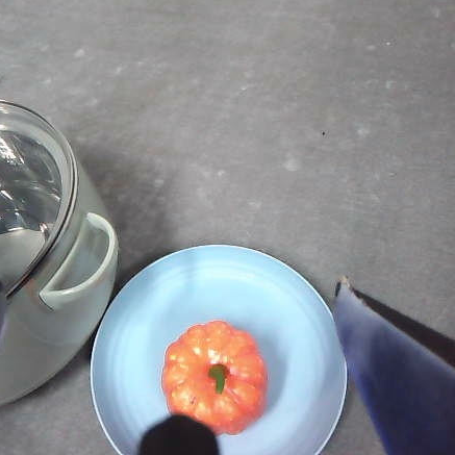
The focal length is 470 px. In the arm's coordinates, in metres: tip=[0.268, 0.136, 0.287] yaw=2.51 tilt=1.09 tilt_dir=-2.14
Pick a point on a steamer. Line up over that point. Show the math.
Steamer: pixel (40, 310)
Spot straight below the gripper: below the image
Offset right in the image: about -0.110 m
Offset up in the image: about 0.088 m
Image right, in the arm's axes = (cos(yaw), sin(yaw)) = (cos(2.51), sin(2.51)) = (-0.807, 0.590)
Image up, in the arm's axes = (-sin(yaw), cos(yaw)) = (-0.590, -0.807)
Move = offset right * image right + offset up * image up = -0.110 * (-0.807, 0.590) + 0.088 * (-0.590, -0.807) = (0.037, -0.136) m
Goal = tip + move = (0.268, 0.136) + (0.037, -0.136) = (0.305, 0.000) m
Length of the move = sqrt(0.037^2 + (-0.136)^2) = 0.141 m
Lined up to begin with (within 0.02 m)? 0.141 >= 0.02, so no
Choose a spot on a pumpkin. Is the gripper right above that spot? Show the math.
Pumpkin: pixel (215, 375)
Spot straight below the gripper: below the image
Offset right in the image: about 0.006 m
Offset up in the image: about 0.055 m
Image right, in the arm's axes = (cos(yaw), sin(yaw)) = (cos(2.51), sin(2.51)) = (-0.807, 0.590)
Image up, in the arm's axes = (-sin(yaw), cos(yaw)) = (-0.590, -0.807)
Move = offset right * image right + offset up * image up = 0.006 * (-0.807, 0.590) + 0.055 * (-0.590, -0.807) = (-0.037, -0.041) m
Goal = tip + move = (0.268, 0.136) + (-0.037, -0.041) = (0.231, 0.095) m
Length of the move = sqrt((-0.037)^2 + (-0.041)^2) = 0.055 m
Lined up (within 0.02 m)? 0.055 >= 0.02, so no
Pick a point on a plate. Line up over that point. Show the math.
Plate: pixel (144, 352)
Spot straight below the gripper: below the image
Offset right in the image: about -0.055 m
Offset up in the image: about 0.099 m
Image right, in the arm's axes = (cos(yaw), sin(yaw)) = (cos(2.51), sin(2.51)) = (-0.807, 0.590)
Image up, in the arm's axes = (-sin(yaw), cos(yaw)) = (-0.590, -0.807)
Move = offset right * image right + offset up * image up = -0.055 * (-0.807, 0.590) + 0.099 * (-0.590, -0.807) = (-0.014, -0.112) m
Goal = tip + move = (0.268, 0.136) + (-0.014, -0.112) = (0.254, 0.024) m
Length of the move = sqrt((-0.014)^2 + (-0.112)^2) = 0.113 m
Lined up to begin with (within 0.02 m)? 0.113 >= 0.02, so no
